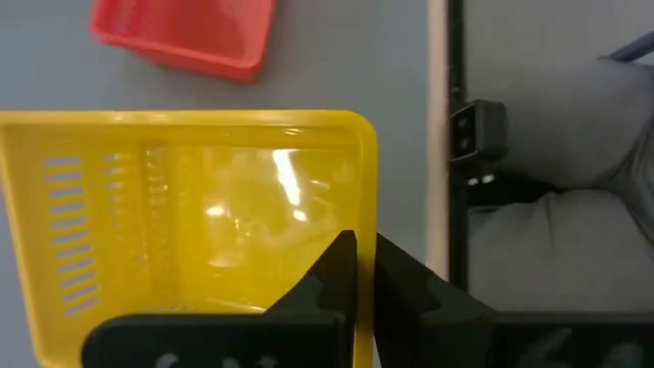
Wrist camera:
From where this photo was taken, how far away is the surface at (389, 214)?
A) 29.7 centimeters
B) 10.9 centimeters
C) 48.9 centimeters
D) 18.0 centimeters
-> A)
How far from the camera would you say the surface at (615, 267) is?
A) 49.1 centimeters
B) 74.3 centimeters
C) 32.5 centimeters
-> A)
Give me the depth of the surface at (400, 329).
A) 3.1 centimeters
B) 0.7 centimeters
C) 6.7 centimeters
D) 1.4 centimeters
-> C)
